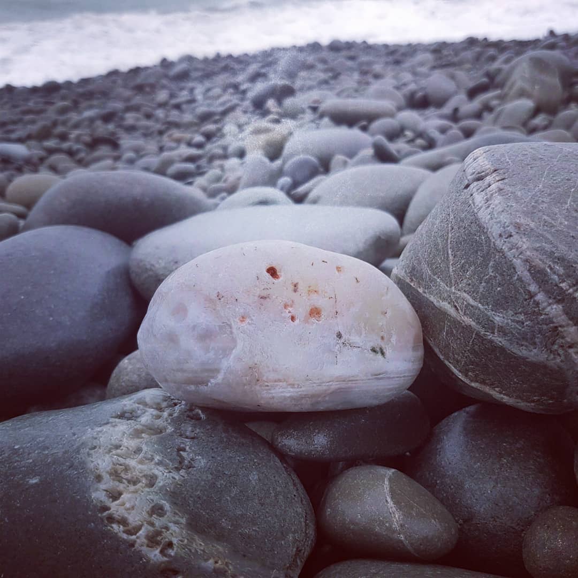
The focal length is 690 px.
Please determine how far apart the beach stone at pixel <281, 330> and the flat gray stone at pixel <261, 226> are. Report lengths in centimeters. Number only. 11.2
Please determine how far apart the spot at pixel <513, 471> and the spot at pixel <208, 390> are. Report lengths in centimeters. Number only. 9.6
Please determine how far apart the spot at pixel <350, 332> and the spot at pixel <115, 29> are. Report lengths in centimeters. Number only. 21.0
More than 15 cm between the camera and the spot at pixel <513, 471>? Yep
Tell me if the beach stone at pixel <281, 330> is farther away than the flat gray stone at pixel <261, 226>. Nope
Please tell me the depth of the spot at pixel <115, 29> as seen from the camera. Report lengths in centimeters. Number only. 32.8
